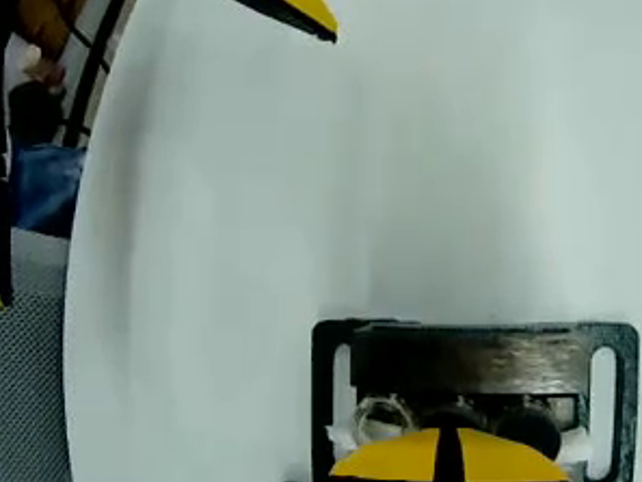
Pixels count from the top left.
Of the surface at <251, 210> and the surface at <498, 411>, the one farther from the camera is the surface at <251, 210>.
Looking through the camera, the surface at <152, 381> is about 23.5 centimetres away.
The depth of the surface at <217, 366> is 22.1 centimetres.
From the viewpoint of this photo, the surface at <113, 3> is 139.6 centimetres away.
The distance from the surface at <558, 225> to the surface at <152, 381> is 22.2 centimetres.
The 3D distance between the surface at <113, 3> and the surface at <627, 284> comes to 177.1 centimetres.
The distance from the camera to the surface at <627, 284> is 15.8 centimetres.
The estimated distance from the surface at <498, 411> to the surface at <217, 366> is 14.1 centimetres.
